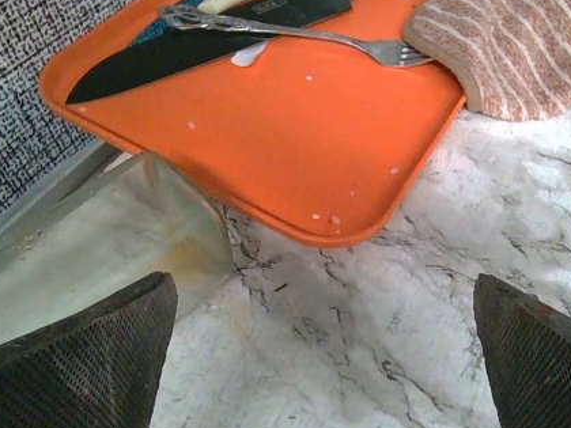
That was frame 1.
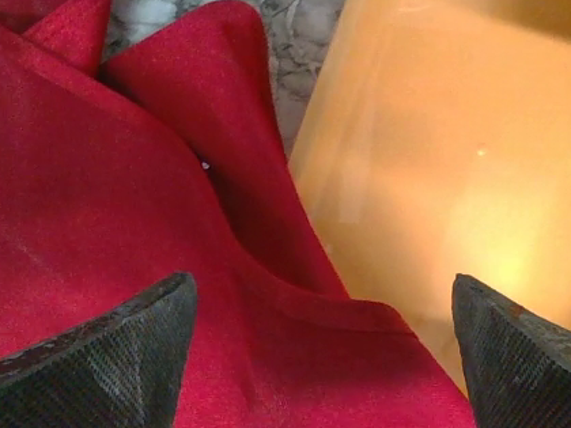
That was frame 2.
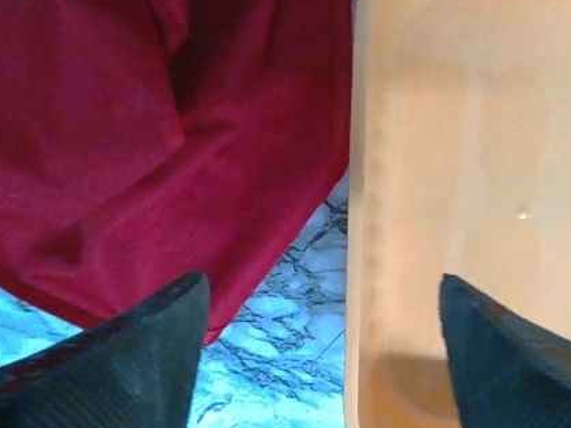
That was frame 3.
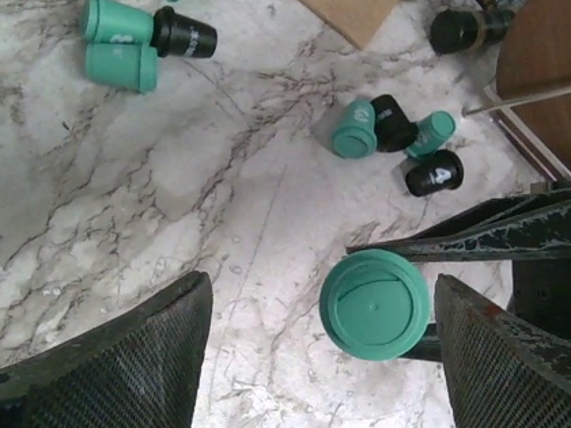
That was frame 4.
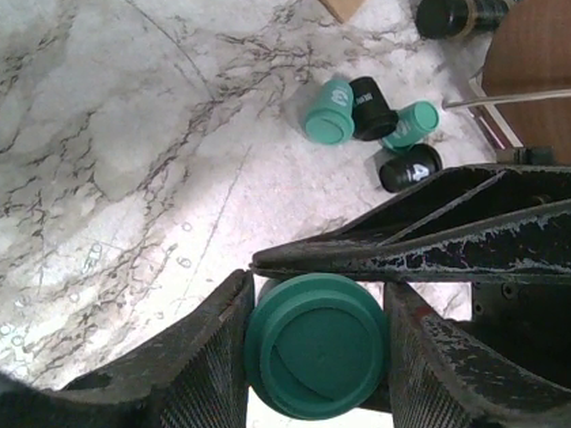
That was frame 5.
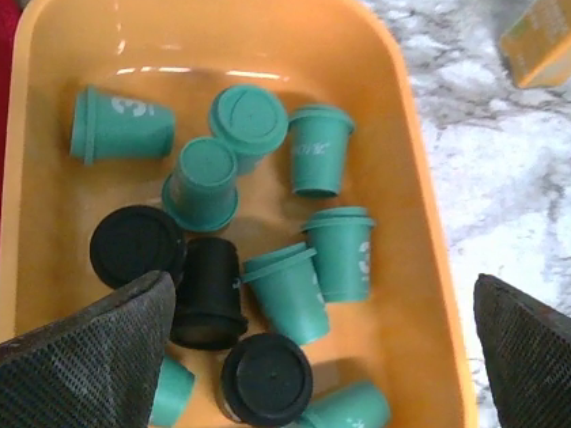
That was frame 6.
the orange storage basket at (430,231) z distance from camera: 8.6 inches
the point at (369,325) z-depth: 10.2 inches
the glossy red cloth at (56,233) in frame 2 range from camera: 8.1 inches
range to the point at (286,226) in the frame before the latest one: 14.4 inches
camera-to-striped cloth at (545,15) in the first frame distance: 12.2 inches
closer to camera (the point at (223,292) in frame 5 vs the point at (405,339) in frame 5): the point at (405,339) in frame 5
